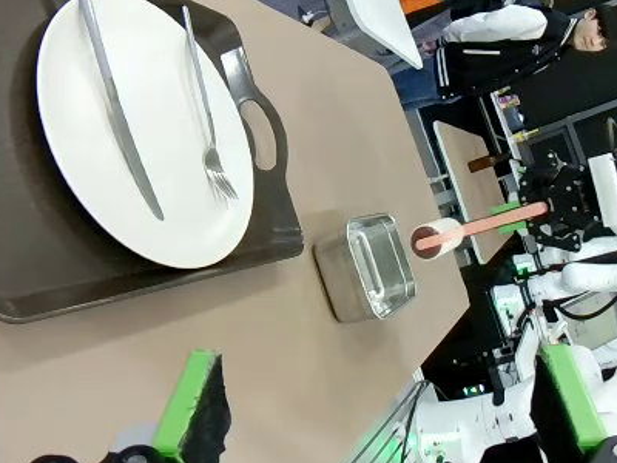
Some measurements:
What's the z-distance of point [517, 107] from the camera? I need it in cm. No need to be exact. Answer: about 437 centimetres
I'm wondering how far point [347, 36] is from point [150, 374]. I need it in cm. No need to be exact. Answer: about 111 centimetres
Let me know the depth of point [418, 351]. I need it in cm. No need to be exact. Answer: about 86 centimetres
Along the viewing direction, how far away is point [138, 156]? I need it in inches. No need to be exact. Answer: about 17 inches
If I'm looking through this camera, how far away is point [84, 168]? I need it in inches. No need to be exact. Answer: about 15 inches
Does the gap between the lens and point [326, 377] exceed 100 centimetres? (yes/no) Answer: no
